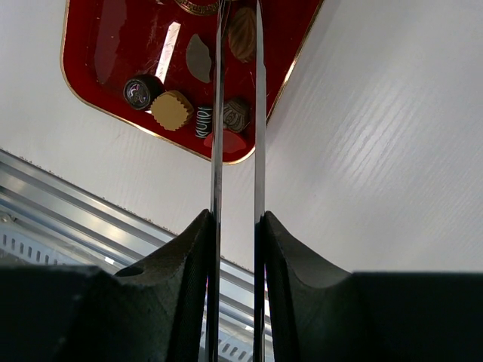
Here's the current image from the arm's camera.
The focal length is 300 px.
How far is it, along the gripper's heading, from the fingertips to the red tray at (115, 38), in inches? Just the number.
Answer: 5.9
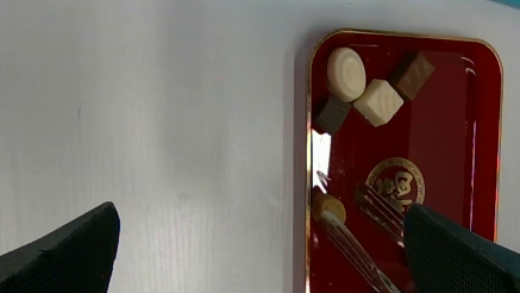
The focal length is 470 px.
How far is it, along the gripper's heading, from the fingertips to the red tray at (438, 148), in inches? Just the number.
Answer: 6.4
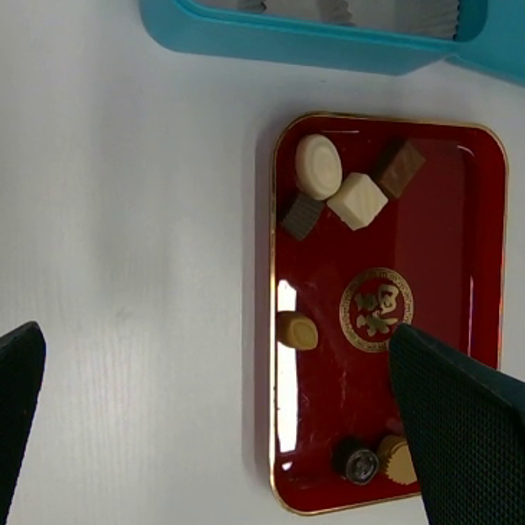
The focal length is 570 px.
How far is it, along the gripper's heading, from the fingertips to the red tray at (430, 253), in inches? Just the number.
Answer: 6.5
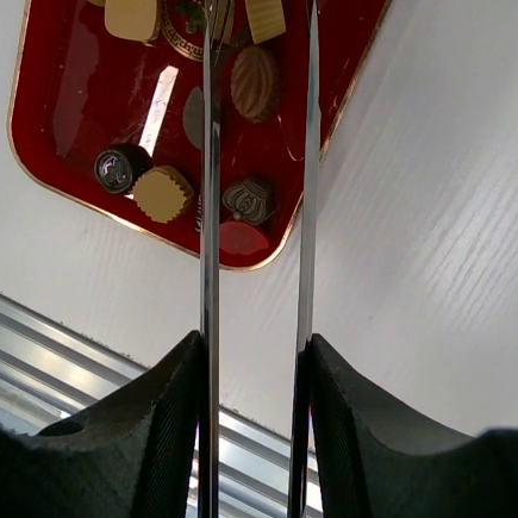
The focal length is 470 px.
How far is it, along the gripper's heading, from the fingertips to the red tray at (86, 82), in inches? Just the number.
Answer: 6.5
